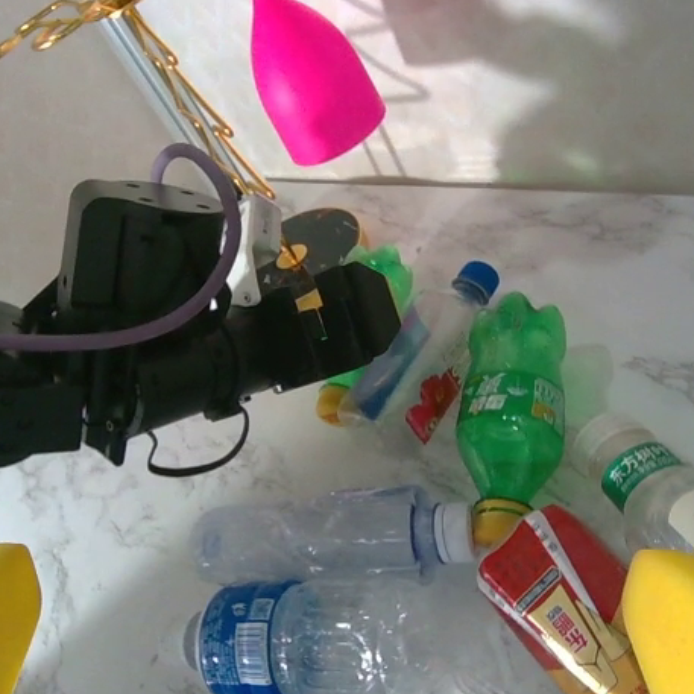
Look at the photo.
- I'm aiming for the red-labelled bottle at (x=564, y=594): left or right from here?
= right
